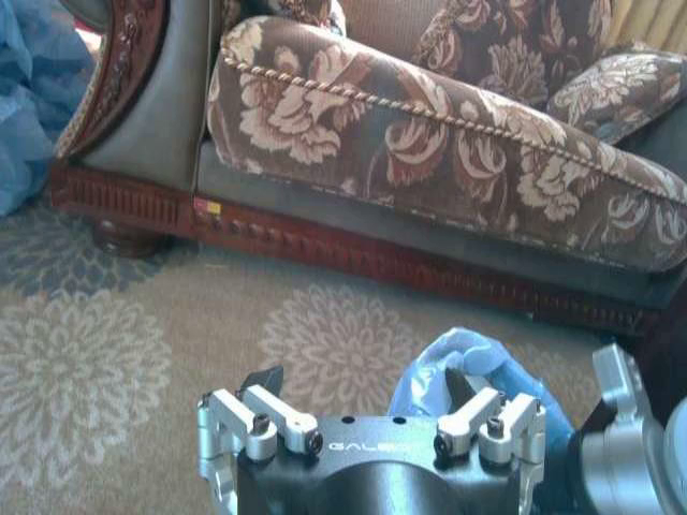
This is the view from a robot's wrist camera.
Of the spot at (x=136, y=87) and the spot at (x=344, y=300), the one nearer the lens is the spot at (x=136, y=87).
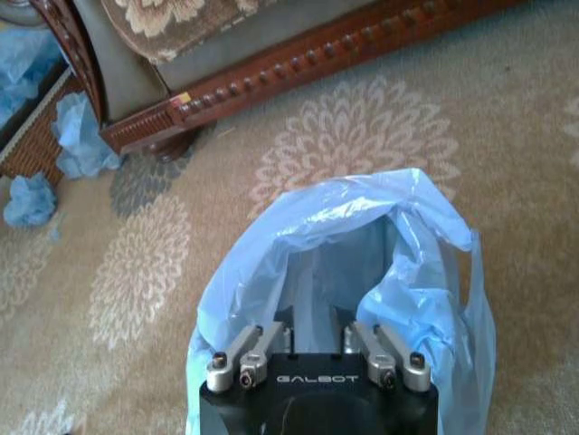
Of the spot at (x=156, y=343) and the spot at (x=464, y=388), the one nearer the lens is the spot at (x=464, y=388).
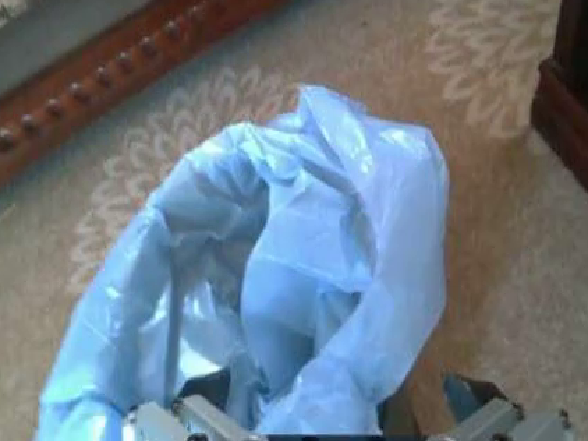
Of the spot at (x=290, y=21) and the spot at (x=452, y=303), the one nearer the lens is the spot at (x=452, y=303).
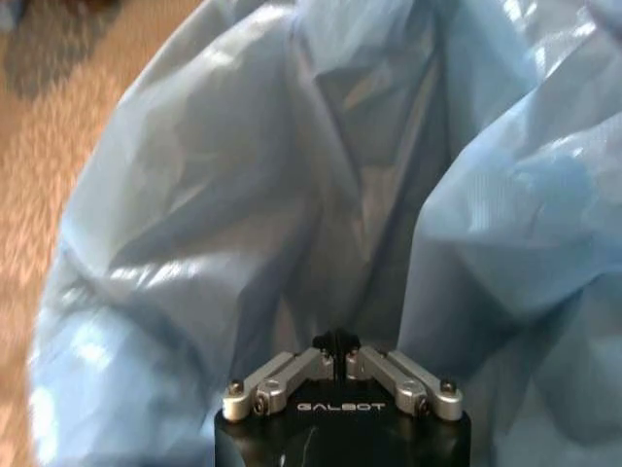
Of the spot at (x=95, y=219) and the spot at (x=21, y=324), the one nearer the lens is the spot at (x=95, y=219).
